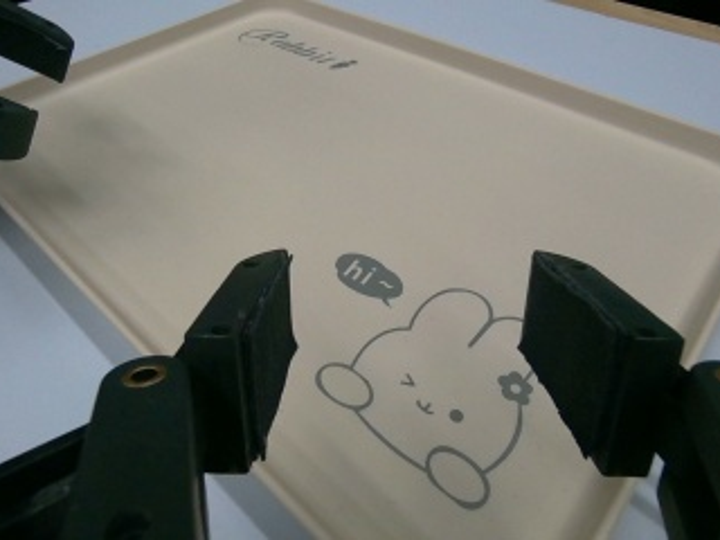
Tell me the distance from the viewpoint to the printed rabbit at pixel (x=437, y=397). (Unit: m) Digits only. 0.165
Which is the more faraway one, the spot at pixel (x=700, y=462) or the spot at pixel (x=516, y=70)? spot at pixel (x=516, y=70)
Which lies at the greater depth: the spot at pixel (x=264, y=73) or the spot at pixel (x=41, y=264)? spot at pixel (x=264, y=73)
Measure how far the spot at pixel (x=646, y=127) and the printed rabbit at pixel (x=437, y=397) are from each other. (Unit: m) Digits only. 0.200
What is the depth value of the spot at pixel (x=646, y=127), in m? Digits only. 0.261
